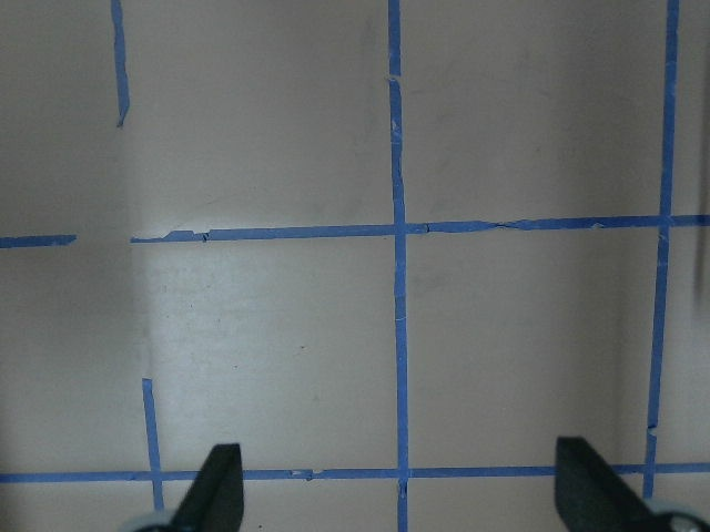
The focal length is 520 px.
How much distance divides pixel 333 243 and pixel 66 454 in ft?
1.134

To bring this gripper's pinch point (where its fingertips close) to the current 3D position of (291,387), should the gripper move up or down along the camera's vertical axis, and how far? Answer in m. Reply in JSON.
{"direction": "down", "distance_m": 0.060}

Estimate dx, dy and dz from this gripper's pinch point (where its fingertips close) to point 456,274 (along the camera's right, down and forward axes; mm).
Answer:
(80, -50, 317)

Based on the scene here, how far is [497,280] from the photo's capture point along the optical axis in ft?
1.565

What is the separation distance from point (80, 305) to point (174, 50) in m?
0.254

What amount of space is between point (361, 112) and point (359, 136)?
2.1 cm

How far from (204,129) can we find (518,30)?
290 mm

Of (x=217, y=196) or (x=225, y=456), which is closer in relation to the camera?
(x=225, y=456)

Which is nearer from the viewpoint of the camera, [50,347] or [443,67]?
[443,67]

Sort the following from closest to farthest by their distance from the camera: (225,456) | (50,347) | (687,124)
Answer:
(225,456)
(687,124)
(50,347)

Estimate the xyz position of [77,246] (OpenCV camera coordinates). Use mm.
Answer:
(-264, -19, 486)

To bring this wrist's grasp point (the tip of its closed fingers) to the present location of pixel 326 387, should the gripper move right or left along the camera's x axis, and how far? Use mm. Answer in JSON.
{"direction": "left", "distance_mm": 41}

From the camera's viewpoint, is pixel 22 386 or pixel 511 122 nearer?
pixel 511 122

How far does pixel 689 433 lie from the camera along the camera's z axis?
0.491 meters

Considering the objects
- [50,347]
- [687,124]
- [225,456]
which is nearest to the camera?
[225,456]

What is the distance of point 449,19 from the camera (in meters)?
0.446

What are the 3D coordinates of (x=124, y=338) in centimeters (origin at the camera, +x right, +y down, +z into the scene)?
(-22.4, 7.0, 49.7)

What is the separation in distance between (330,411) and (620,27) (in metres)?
0.434

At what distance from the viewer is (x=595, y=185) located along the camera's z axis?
462 millimetres

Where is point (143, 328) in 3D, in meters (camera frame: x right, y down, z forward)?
(-0.205, 0.060, 0.495)

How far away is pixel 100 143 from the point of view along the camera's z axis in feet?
1.547

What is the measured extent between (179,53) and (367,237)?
235mm

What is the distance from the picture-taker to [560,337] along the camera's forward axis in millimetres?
482

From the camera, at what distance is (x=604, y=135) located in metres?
0.456

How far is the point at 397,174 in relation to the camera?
18.37 inches

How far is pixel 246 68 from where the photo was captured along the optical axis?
1.503 ft

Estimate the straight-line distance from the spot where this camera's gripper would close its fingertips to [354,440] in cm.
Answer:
36.2
